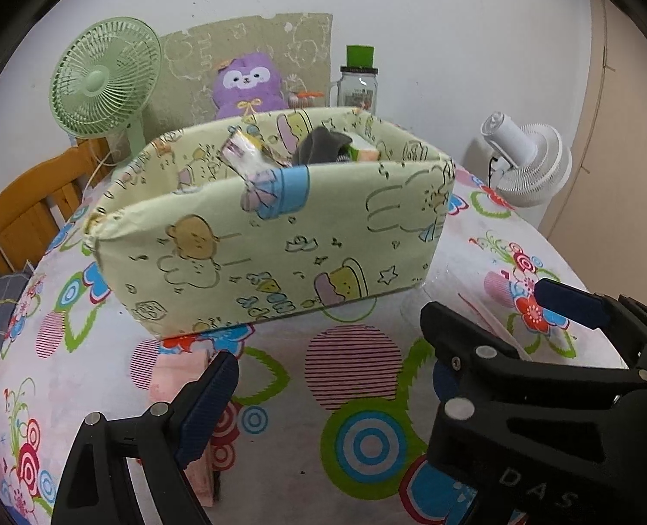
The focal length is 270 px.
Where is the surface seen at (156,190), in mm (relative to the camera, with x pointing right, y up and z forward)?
(-131, 59, 172)

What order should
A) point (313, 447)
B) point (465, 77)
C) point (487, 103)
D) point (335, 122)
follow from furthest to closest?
point (487, 103)
point (465, 77)
point (335, 122)
point (313, 447)

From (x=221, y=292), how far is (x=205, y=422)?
7.3 cm

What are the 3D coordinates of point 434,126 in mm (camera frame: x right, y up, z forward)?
(307, 394, 634)

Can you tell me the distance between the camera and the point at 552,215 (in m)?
0.872

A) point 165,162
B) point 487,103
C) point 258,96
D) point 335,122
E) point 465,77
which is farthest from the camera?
point 487,103

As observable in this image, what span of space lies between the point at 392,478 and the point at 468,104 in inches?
33.76

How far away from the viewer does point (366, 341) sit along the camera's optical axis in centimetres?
15.6

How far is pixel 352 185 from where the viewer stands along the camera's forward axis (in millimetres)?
111

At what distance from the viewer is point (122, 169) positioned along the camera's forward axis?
389mm

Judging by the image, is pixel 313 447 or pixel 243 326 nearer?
pixel 313 447

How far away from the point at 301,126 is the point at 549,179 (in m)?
0.637

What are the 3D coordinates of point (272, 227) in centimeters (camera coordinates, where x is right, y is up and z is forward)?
(-2.3, 1.6, 11.5)

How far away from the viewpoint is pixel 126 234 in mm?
90

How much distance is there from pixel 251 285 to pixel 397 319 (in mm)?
96

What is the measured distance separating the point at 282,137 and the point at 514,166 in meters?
0.677

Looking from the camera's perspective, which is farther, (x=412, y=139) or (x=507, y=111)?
(x=507, y=111)

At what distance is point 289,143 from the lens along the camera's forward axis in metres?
0.228

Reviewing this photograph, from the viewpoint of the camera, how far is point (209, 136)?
202mm

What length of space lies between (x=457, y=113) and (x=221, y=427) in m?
0.849

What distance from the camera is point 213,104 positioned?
1.604 ft

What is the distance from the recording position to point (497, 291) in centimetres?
18.3

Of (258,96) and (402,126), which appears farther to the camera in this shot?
(402,126)
